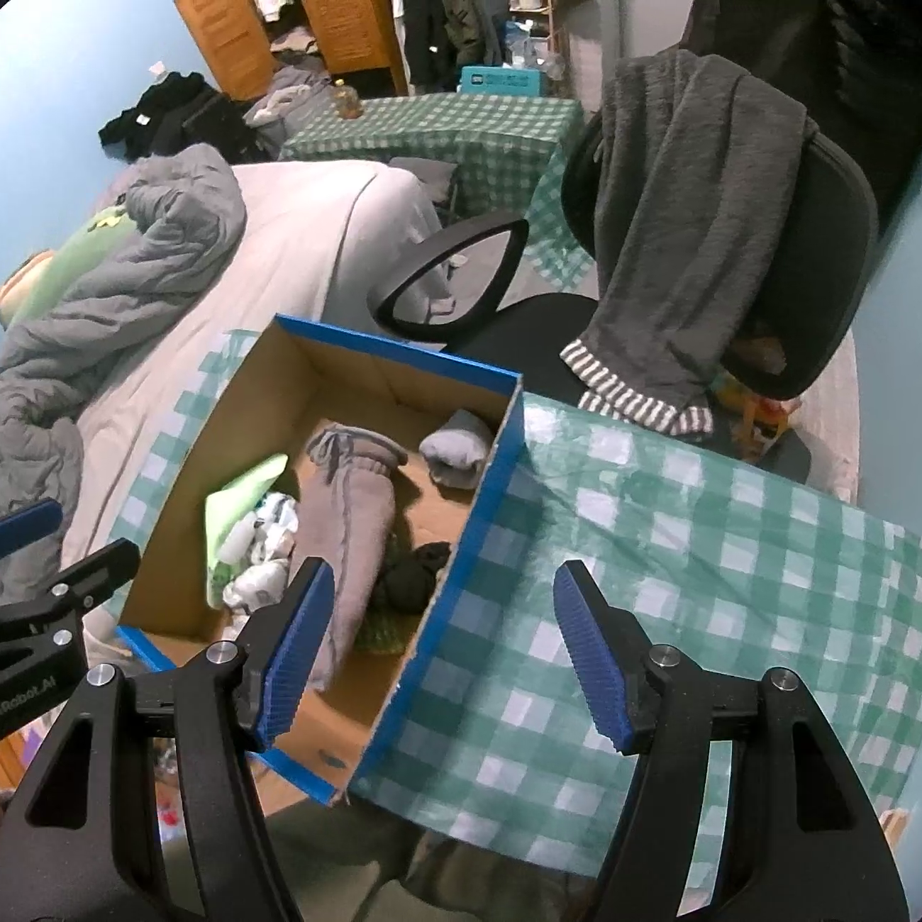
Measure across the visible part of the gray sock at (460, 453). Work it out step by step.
Real size ~ 6.2 cm
Edges: (432, 479), (489, 429)
Size in the image = sqrt((489 - 432)**2 + (479 - 429)**2) = 76 px
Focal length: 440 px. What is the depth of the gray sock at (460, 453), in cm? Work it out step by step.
Distance = focal length * real size / size in the image = 440 * 6.2 / 76 = 35.9 cm
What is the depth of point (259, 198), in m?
1.068
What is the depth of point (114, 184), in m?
1.253
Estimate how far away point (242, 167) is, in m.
1.183
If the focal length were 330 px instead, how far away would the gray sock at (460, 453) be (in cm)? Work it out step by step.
Distance = focal length * real size / size in the image = 330 * 6.2 / 76 = 26.9 cm
